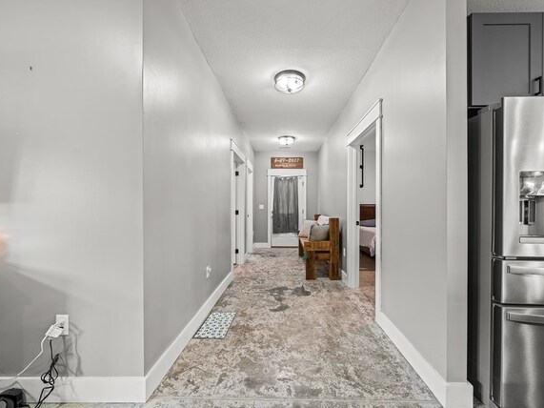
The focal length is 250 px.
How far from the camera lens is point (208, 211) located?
8.67ft

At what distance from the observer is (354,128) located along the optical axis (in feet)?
10.1

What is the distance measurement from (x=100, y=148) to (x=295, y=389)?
1.82 metres

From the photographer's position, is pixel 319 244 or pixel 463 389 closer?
pixel 463 389

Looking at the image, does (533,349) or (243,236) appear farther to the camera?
(243,236)

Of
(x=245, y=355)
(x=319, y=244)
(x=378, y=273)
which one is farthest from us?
(x=319, y=244)

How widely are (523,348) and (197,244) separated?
2.28 metres

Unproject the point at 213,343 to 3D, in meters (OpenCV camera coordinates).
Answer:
(-0.46, 1.12, 2.04)

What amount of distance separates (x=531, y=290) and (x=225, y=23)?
2689mm

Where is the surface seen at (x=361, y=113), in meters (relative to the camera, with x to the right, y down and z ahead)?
(1.05, -1.05, 2.88)

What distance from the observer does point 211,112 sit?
9.00 ft

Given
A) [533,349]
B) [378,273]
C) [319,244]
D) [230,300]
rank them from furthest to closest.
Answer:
[319,244]
[230,300]
[378,273]
[533,349]

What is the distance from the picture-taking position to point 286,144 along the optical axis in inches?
234

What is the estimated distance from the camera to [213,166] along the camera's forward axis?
284 centimetres

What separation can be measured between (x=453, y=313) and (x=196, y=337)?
74.1 inches

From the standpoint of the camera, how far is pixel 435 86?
57.3 inches

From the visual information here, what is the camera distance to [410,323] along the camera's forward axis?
1.76 metres

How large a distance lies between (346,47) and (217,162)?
5.87ft

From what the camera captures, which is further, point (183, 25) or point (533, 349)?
point (183, 25)

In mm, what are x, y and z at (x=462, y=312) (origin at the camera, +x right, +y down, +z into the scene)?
(1056, 598, 1338)

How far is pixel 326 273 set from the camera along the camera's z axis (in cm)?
417

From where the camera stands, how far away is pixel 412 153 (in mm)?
1753

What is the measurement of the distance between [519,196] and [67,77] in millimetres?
2550
